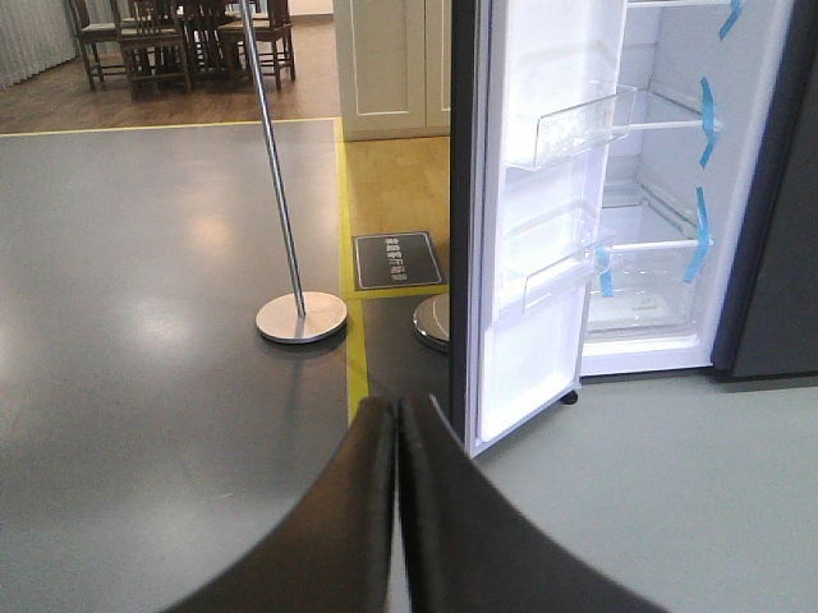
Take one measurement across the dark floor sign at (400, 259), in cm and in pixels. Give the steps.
Physical span ≈ 29.0 cm
Opposite edges: (355, 263), (436, 257)
Span in pixels = √((436 - 355)² + (263 - 257)²) = 81 px
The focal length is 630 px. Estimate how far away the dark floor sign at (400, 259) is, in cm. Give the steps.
Distance from the camera = focal length × physical span / span in pixels = 630 × 29.0 / 81 = 225.6 cm
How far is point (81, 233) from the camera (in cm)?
260.5
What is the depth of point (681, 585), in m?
1.118
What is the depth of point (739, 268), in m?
1.431
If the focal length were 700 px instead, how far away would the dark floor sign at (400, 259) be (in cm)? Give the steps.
Distance from the camera = focal length × physical span / span in pixels = 700 × 29.0 / 81 = 250.6 cm
